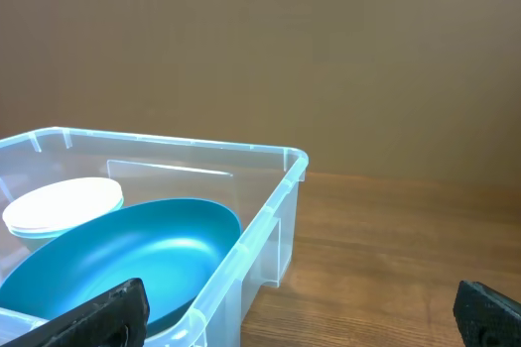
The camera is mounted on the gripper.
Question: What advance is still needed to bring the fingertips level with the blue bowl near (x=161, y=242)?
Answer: 24 cm.

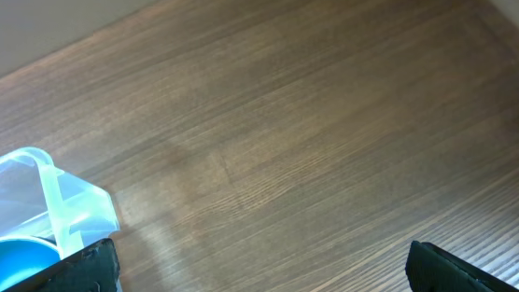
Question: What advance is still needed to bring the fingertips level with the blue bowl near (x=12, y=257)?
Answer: 19 cm.

